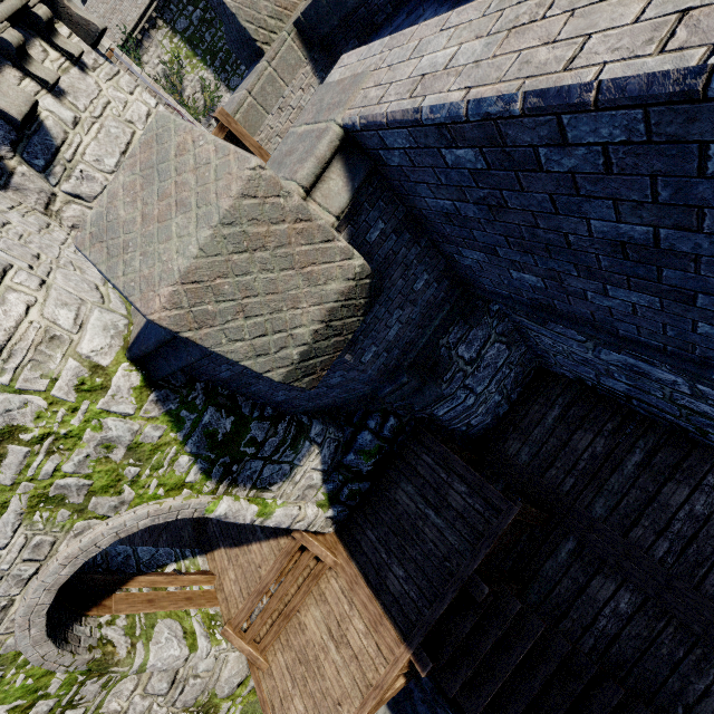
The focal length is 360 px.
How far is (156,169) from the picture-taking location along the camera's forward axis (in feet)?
9.11

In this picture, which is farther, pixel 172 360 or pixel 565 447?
pixel 565 447

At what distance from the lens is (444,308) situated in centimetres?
477

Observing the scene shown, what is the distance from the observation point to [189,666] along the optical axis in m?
6.75

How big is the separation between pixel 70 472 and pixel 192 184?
393 cm

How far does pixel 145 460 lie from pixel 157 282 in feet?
10.9

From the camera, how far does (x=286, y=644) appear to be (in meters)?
6.98

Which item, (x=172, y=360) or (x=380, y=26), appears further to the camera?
(x=380, y=26)

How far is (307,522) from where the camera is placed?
6.87 m

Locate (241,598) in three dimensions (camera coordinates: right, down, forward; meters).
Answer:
(-2.41, 5.05, 7.46)

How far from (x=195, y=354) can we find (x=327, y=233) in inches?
81.8

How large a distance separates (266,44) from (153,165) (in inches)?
217

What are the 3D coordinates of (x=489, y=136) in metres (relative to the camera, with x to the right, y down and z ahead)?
(0.79, -1.31, 2.13)

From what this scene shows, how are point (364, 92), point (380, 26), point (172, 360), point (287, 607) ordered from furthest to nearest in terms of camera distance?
point (287, 607) → point (380, 26) → point (172, 360) → point (364, 92)

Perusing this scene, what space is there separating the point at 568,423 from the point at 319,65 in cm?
859

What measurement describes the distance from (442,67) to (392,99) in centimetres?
41

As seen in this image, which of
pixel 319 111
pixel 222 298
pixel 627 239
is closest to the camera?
pixel 627 239

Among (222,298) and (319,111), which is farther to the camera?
(319,111)

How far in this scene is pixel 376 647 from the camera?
233 inches

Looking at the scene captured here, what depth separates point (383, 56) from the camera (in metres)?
3.10

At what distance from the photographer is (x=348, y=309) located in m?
3.46

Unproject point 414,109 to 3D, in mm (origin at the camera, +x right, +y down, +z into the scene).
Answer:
(386, -1662, 2400)

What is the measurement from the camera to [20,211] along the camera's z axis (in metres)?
5.93
